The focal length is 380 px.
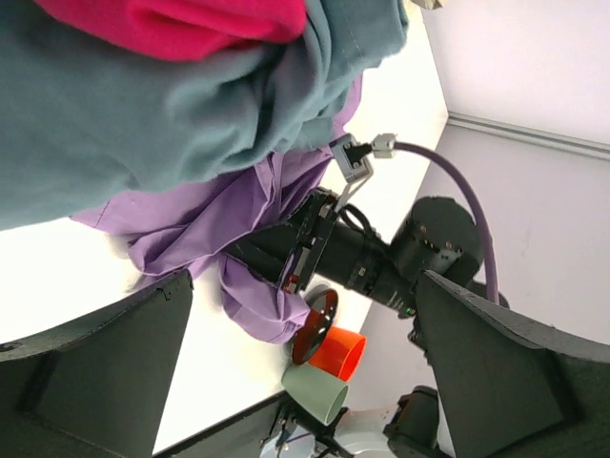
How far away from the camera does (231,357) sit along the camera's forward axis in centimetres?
49.7

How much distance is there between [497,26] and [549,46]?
0.282 ft

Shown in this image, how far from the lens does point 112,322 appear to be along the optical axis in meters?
0.090

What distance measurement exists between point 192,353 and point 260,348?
155mm

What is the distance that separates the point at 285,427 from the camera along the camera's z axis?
74.7 cm

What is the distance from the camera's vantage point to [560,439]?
2.61 inches

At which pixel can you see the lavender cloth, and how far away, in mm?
(191, 224), 330 mm

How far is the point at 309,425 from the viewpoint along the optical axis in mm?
744

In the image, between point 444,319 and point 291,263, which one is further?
point 291,263

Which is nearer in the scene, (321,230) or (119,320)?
(119,320)

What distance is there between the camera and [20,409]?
6.2cm

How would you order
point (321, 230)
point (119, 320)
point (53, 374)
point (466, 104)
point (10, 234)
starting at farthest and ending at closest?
point (466, 104), point (321, 230), point (10, 234), point (119, 320), point (53, 374)

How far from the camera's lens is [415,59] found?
647 millimetres

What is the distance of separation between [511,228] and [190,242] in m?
0.857

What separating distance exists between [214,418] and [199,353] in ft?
0.481

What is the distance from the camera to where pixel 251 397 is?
0.593m

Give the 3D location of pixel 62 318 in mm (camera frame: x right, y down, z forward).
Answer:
(-182, 62, 274)

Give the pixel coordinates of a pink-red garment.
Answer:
(191,19)

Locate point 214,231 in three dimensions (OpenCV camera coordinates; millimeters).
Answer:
(-83, -3, 335)
